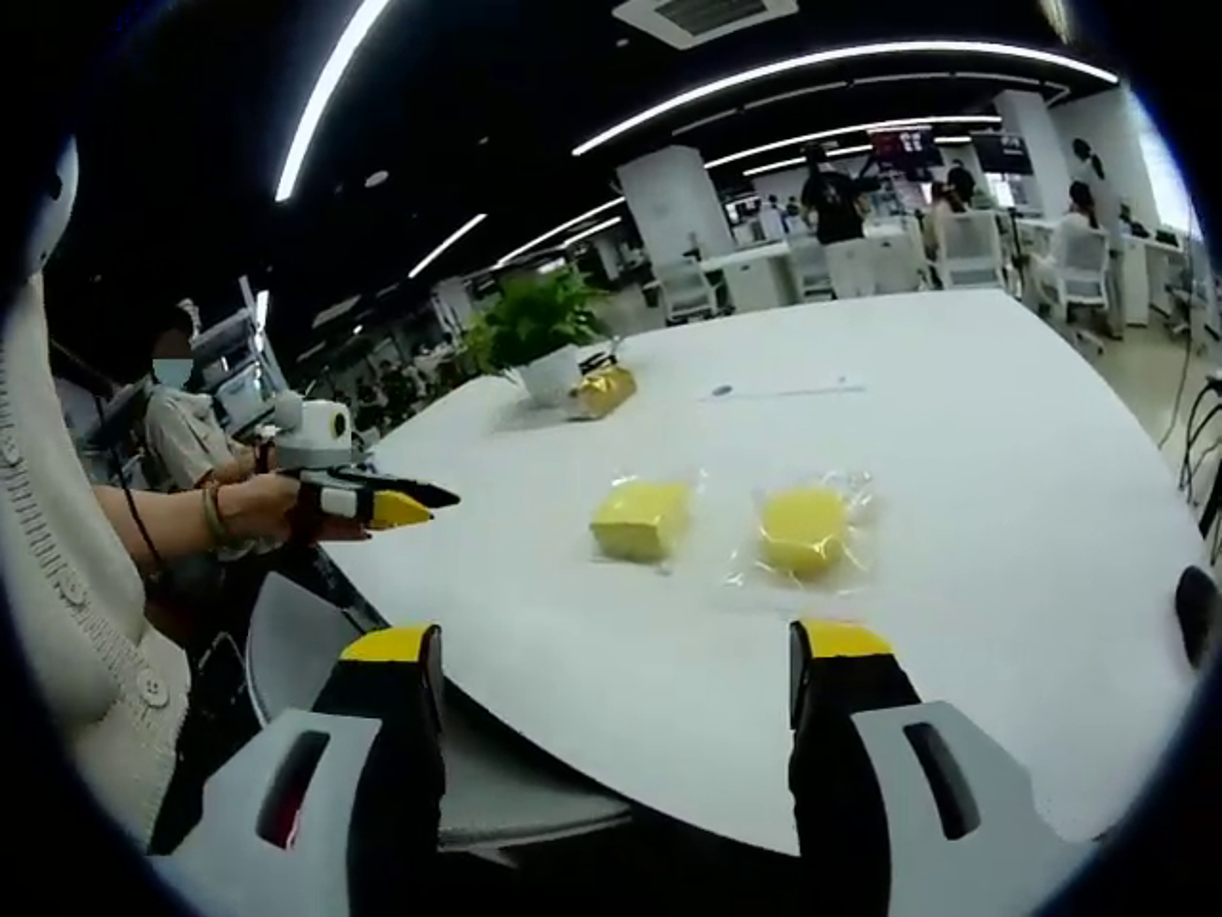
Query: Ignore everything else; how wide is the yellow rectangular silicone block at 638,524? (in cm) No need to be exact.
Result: around 10 cm
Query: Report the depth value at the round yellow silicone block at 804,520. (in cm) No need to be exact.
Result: around 30 cm
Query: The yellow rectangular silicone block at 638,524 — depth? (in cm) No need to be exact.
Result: around 38 cm
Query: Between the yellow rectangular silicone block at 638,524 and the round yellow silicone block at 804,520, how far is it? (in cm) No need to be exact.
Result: around 15 cm
